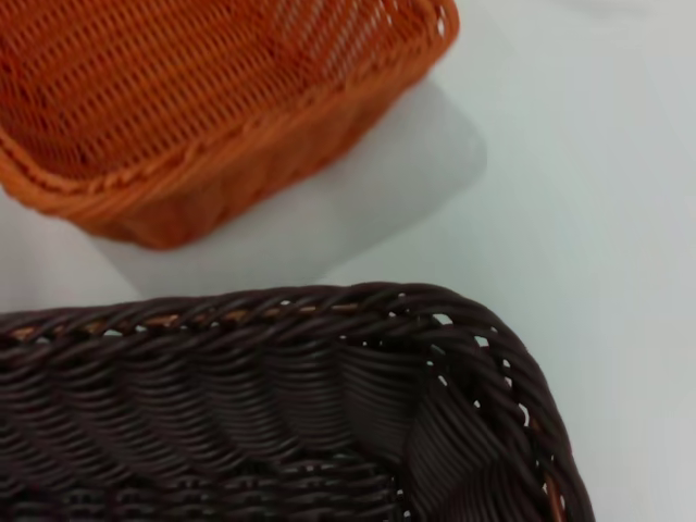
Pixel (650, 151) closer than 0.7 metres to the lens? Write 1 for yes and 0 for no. 1
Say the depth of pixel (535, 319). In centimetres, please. 31.5 centimetres
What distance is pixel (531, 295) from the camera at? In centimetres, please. 32.2 centimetres
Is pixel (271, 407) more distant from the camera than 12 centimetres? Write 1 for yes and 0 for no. 1
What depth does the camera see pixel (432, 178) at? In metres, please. 0.352 metres
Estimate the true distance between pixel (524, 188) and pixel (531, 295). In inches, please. 2.6 inches
